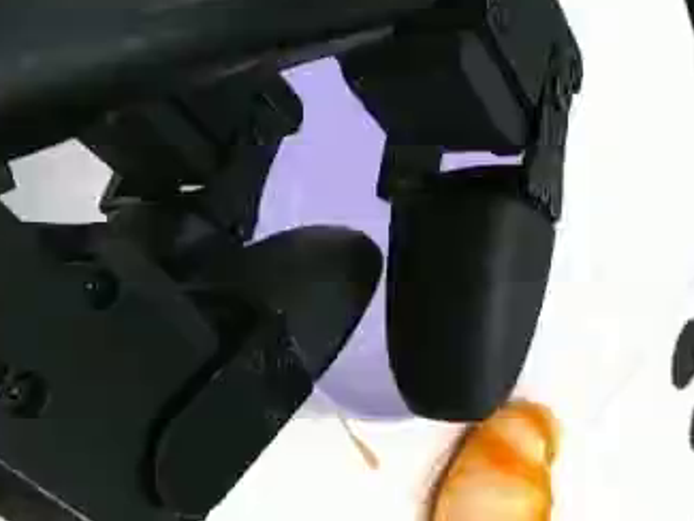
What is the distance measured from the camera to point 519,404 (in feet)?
1.493

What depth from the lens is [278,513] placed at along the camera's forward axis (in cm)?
34.9

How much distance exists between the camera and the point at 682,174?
1.933 feet

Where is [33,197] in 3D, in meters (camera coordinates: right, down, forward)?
(-0.091, -0.019, 0.260)

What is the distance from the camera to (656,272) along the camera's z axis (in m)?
0.581

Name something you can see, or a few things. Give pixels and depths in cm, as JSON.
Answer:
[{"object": "orange pumpkin", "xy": [496, 502], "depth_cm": 40.7}, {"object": "plate", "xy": [325, 159], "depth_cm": 33.5}]

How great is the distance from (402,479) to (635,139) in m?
0.274

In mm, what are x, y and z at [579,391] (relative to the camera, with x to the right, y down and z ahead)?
(146, 83, 519)

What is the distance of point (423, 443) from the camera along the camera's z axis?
0.411 metres

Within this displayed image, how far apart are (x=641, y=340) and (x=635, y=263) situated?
0.061 m

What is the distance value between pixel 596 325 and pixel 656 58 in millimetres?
184

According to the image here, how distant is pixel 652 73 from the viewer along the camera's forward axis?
53.3 centimetres

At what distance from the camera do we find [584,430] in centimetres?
53.1

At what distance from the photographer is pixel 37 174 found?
259 millimetres

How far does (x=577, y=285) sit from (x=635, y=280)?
0.079m
